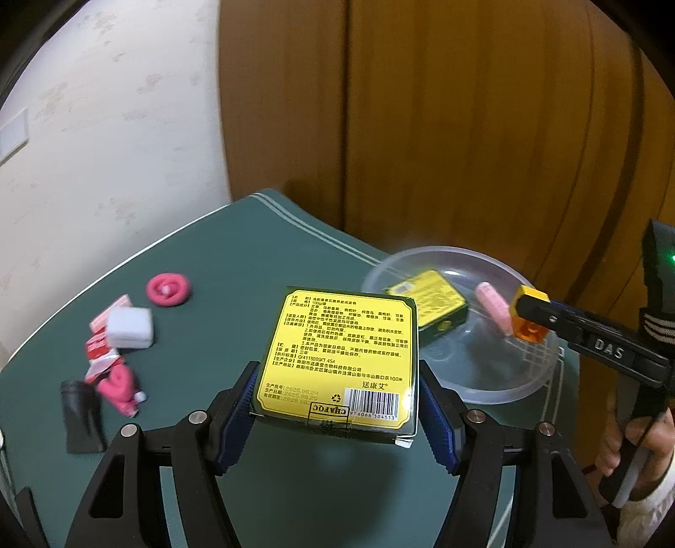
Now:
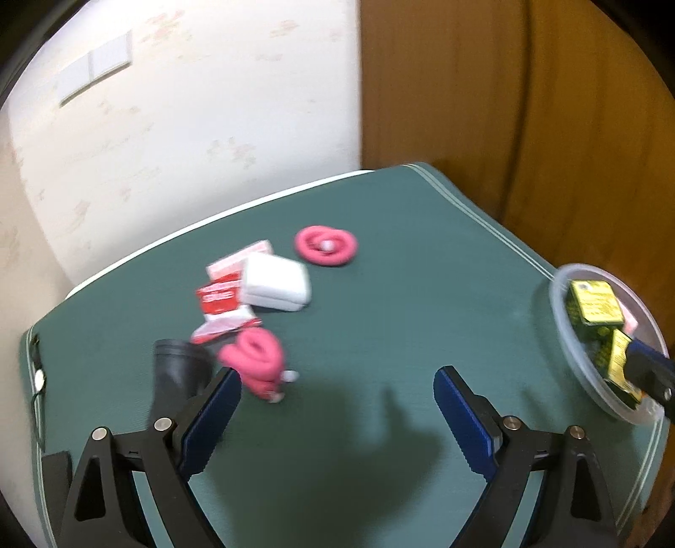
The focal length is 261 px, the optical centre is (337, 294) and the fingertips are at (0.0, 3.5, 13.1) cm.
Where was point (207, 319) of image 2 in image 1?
[91, 363]
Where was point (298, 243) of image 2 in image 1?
[149, 292]
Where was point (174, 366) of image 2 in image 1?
[71, 400]
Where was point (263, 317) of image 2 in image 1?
[126, 356]
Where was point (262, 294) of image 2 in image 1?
[120, 338]
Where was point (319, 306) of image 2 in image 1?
[166, 340]
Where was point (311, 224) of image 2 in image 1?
[158, 273]
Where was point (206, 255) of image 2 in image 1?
[92, 313]
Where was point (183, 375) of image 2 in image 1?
[78, 406]
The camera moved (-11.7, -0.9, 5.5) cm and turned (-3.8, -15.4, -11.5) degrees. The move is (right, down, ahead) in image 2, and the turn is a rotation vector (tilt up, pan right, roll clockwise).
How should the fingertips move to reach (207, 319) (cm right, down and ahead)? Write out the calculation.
In image 1: (91, 363)
Lens distortion: too large to triangulate
Depth by eye: about 20.8 cm
Right of the camera: about -11.4 cm
Down from the camera: about 2.2 cm
From the fingertips = (right, down, depth) - fingertips = (-11.4, 2.2, 20.8) - (0.0, 3.5, 13.1) = (-11.4, -1.3, 7.7) cm
If I closed now, would that point be between the fingertips? no
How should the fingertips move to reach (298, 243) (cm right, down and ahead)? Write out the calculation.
In image 1: (149, 292)
Lens distortion: too large to triangulate
Depth by eye: about 27.6 cm
Right of the camera = (x - centre x) * depth / focal length = (298 - 337) * 27.6 / 261 = -4.1 cm
Down from the camera = (y - centre y) * depth / focal length = (243 - 294) * 27.6 / 261 = -5.4 cm
From the fingertips = (right, down, depth) - fingertips = (-4.1, -5.4, 27.6) - (0.0, 3.5, 13.1) = (-4.1, -8.9, 14.5) cm
If I closed now, would that point be between the fingertips? no
